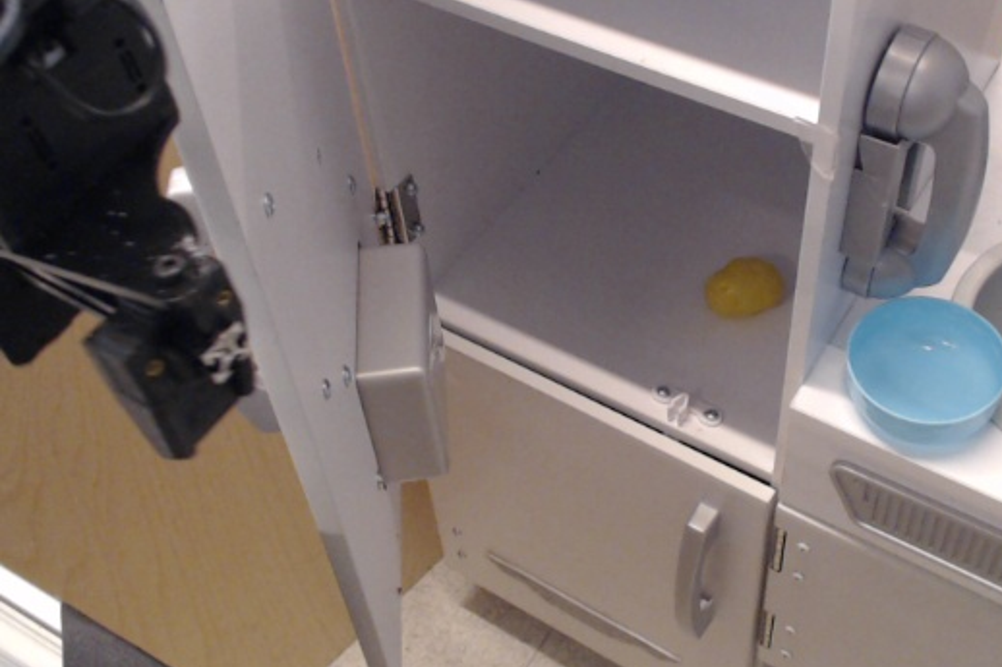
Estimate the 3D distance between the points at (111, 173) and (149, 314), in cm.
3.2
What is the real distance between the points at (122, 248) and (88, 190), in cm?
1.8
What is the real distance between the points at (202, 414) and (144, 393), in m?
0.03
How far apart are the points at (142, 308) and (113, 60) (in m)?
0.05
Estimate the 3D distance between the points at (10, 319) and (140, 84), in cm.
8.3
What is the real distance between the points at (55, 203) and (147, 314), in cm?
2.8
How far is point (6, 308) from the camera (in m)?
0.28
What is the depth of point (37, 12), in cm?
20.9
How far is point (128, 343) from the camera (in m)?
0.23
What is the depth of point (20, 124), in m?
0.21
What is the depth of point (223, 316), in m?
0.24
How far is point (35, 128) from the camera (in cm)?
21.8
